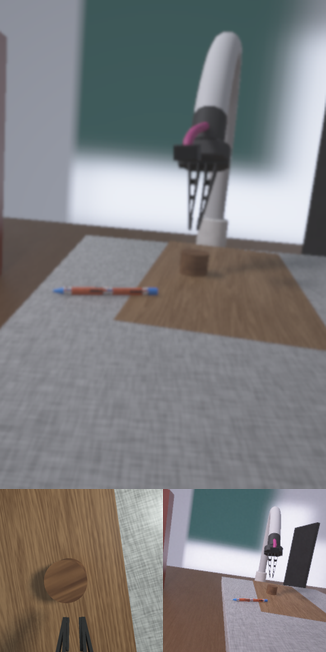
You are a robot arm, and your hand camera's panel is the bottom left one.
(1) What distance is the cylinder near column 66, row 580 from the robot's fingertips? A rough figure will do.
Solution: 4 cm
